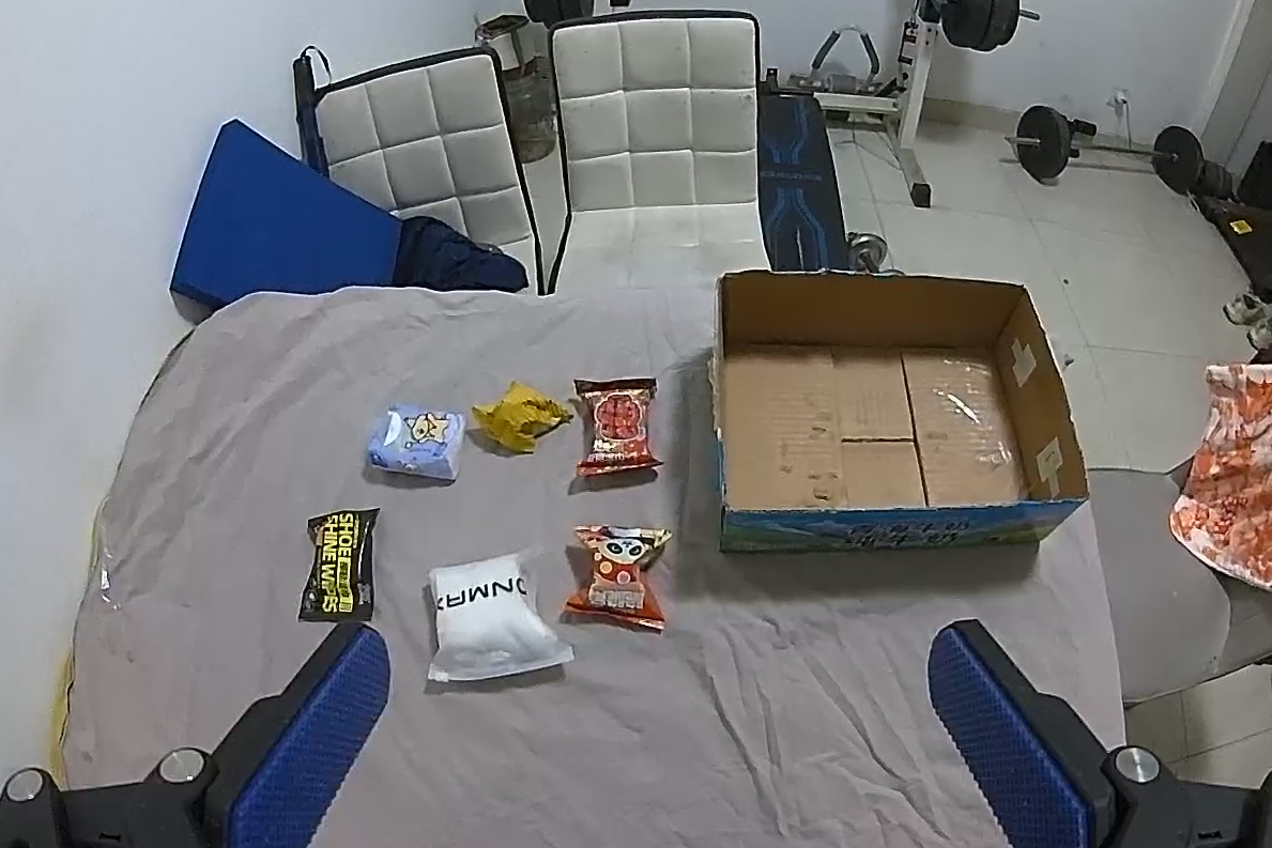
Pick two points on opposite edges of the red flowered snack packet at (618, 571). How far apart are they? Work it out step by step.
Physical size: about 8.3 cm
Edge pixels: (614, 619), (623, 528)
Size in pixels = sqrt((623 - 614)^2 + (619 - 528)^2) = 91 px
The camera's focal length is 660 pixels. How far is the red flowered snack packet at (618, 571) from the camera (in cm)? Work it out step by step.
Distance = focal length * physical size / size in pixels = 660 * 8.3 / 91 = 60.2 cm
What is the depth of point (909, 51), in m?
1.867
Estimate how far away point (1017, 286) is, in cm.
62.3
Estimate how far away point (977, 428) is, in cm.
66.1
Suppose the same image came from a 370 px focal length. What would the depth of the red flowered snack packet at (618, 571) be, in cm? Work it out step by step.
Distance = focal length * physical size / size in pixels = 370 * 8.3 / 91 = 33.7 cm
